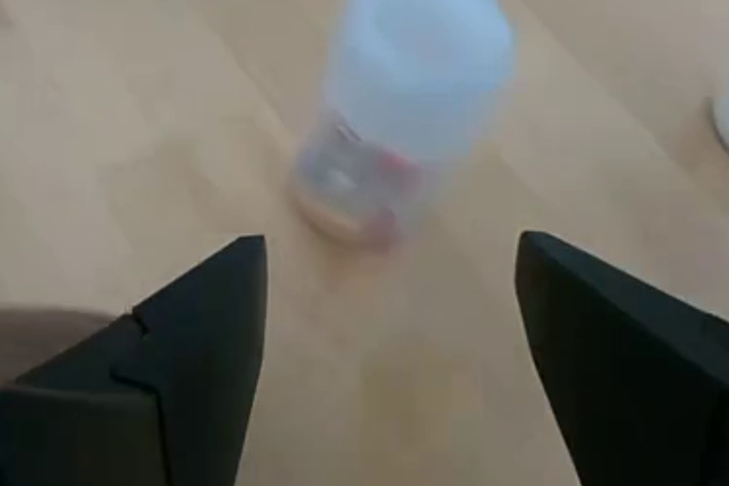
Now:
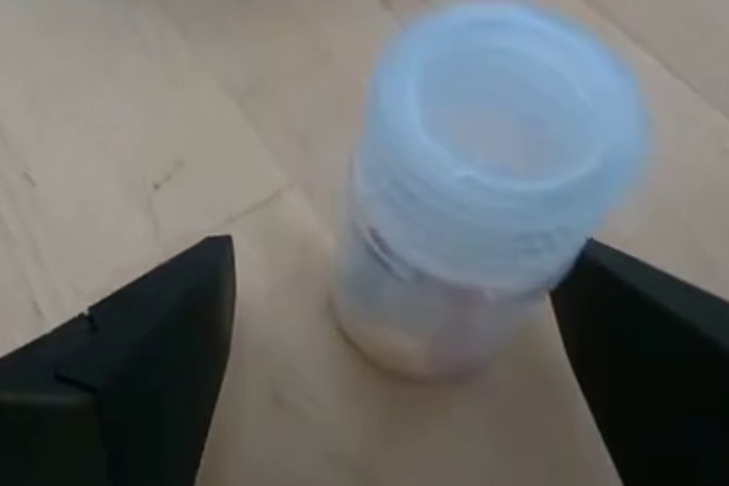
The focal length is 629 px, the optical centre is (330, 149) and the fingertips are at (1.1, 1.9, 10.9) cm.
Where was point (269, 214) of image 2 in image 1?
[247, 124]
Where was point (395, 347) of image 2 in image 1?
[342, 219]
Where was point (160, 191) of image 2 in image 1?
[158, 99]
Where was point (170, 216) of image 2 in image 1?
[167, 119]
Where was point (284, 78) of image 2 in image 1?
[260, 20]
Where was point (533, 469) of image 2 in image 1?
[439, 312]
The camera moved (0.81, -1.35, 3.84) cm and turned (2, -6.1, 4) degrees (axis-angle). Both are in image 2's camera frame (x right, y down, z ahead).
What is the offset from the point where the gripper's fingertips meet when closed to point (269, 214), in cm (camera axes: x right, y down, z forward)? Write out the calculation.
Same point in image 1: (247, 124)
Lens distortion: small
With the camera's turn undone = (247, 124) rotated by (-2, 6.1, -4) degrees = (314, 150)
Shift in y = 150 - 214 = -64 px
Pixels from centre = 150 - 149 = 1 px
Depth = (focal length * move down - pixels from centre * move ahead) / shift = (629 * (-1.35) - 1 * 3.84) / (-64) = (-849.15 - 3.84) / (-64) = -852.99 / (-64) = 13.3 cm
Right of the camera = (x - centre x) * depth / focal length = (269 - 330) * 13.3 / 629 = -1.3 cm
Down from the camera = (y - centre y) * depth / focal length = (214 - 149) * 13.3 / 629 = 1.4 cm
From the fingertips = (right, down, depth) - fingertips = (-1.3, 1.4, 13.3) - (1.1, 1.9, 10.9) = (-2.4, -0.5, 2.4) cm
Would closing now pinch that exact spot? no
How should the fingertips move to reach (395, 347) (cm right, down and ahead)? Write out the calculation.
Same point in image 1: (342, 219)
Lens distortion: small
With the camera's turn undone = (342, 219) rotated by (-2, 6.1, -4) degrees = (415, 239)
Shift in y = 239 - 347 = -108 px
Pixels from centre = 239 - 149 = 90 px
Depth = (focal length * move down - pixels from centre * move ahead) / shift = (629 * (-1.35) - 90 * 3.84) / (-108) = (-849.15 - 345.6) / (-108) = -1194.75 / (-108) = 11.1 cm
Right of the camera = (x - centre x) * depth / focal length = (395 - 330) * 11.1 / 629 = 1.1 cm
Down from the camera = (y - centre y) * depth / focal length = (347 - 149) * 11.1 / 629 = 3.5 cm
From the fingertips = (right, down, depth) - fingertips = (1.1, 3.5, 11.1) - (1.1, 1.9, 10.9) = (0.0, 1.6, 0.2) cm
Would closing now pinch that exact spot? maybe
